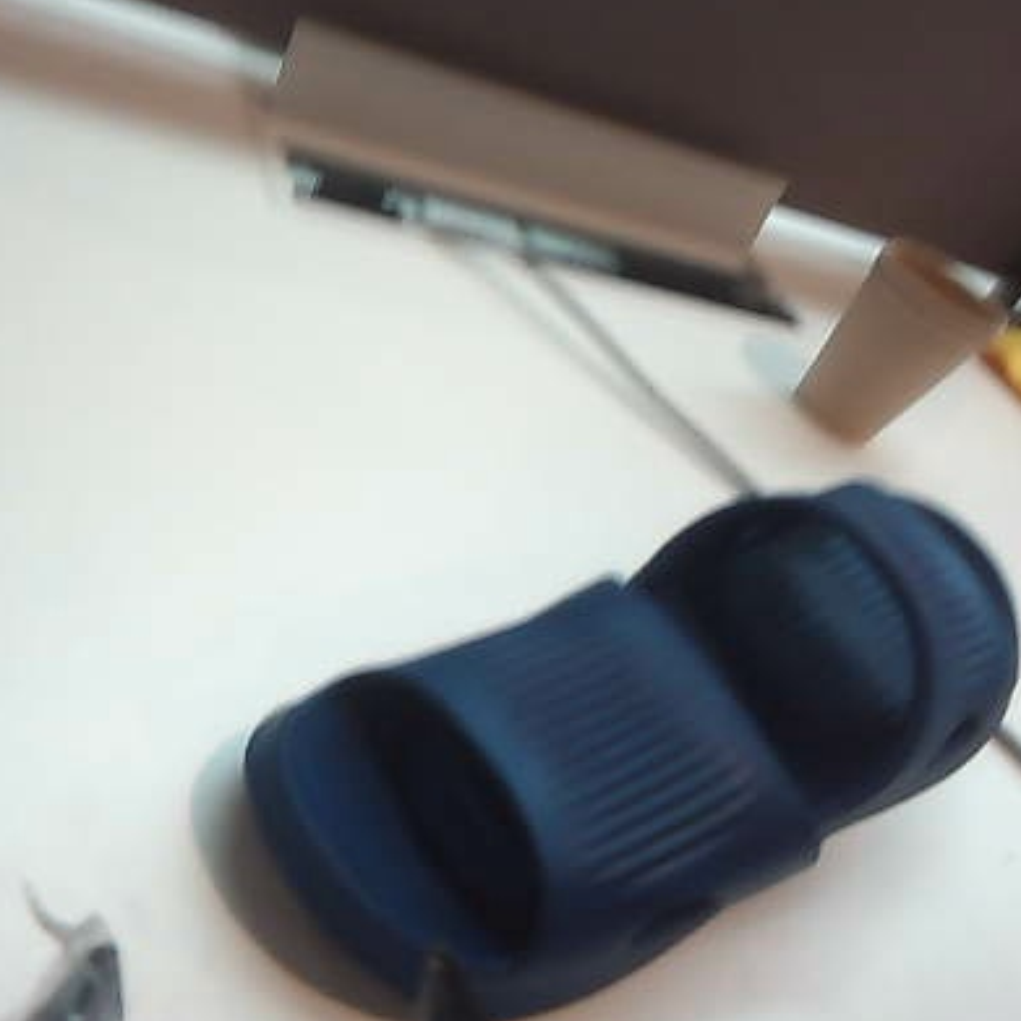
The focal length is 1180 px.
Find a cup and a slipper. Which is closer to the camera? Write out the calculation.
Cup: pixel (915, 322), depth ≈ 64.7 cm
Slipper: pixel (531, 800), depth ≈ 33.0 cm
Compare the depths: 33.0 < 64.7
Closer to the camera: slipper
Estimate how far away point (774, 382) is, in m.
0.723
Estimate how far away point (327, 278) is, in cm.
59.0
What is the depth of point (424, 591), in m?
0.454
